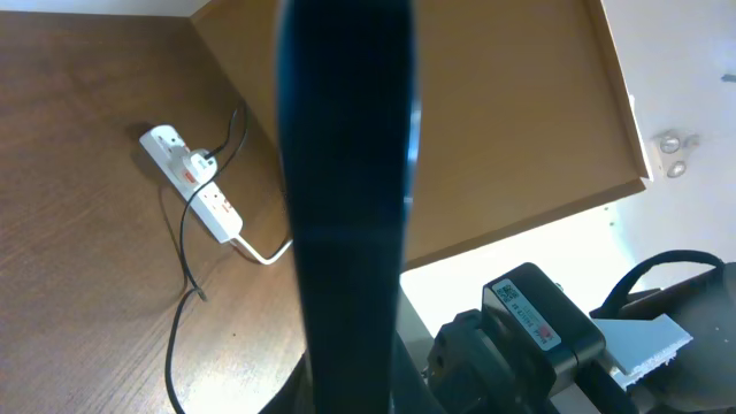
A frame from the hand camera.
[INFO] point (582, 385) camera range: 0.141 metres
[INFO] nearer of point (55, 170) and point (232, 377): Point (55, 170)
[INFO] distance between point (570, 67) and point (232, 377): 0.889 metres
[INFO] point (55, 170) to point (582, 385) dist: 0.529 metres
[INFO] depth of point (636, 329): 0.138 metres
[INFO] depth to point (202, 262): 0.564 metres
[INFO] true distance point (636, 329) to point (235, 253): 0.601 metres
